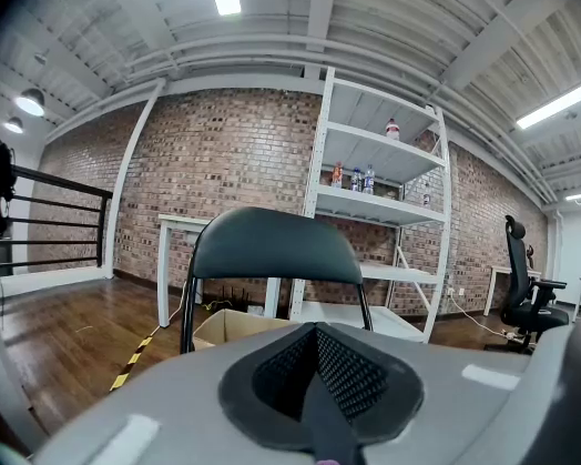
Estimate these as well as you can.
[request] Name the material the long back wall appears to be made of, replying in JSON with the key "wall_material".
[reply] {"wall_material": "brick"}
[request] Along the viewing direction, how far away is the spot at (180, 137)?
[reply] By my estimate, the spot at (180, 137) is 1.61 m from the camera.
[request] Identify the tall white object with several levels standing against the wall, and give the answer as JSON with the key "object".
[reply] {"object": "shelving unit"}
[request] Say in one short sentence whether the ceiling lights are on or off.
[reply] The ceiling lights are on.
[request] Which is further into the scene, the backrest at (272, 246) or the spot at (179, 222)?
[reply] In this photo, of the backrest at (272, 246) and the spot at (179, 222), the more distant one is the spot at (179, 222).
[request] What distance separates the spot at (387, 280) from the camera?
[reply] The spot at (387, 280) sits 1.44 m from the camera.
